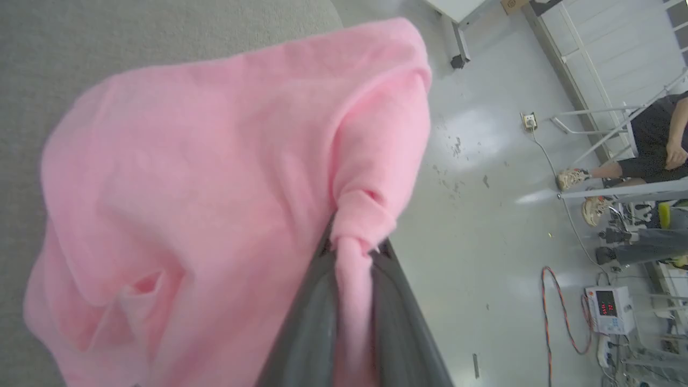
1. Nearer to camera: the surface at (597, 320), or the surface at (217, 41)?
the surface at (217, 41)
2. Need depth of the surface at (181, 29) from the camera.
~0.173 meters
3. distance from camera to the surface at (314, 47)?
~0.117 meters
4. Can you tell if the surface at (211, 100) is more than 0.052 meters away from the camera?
yes
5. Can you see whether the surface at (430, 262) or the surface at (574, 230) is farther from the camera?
the surface at (574, 230)
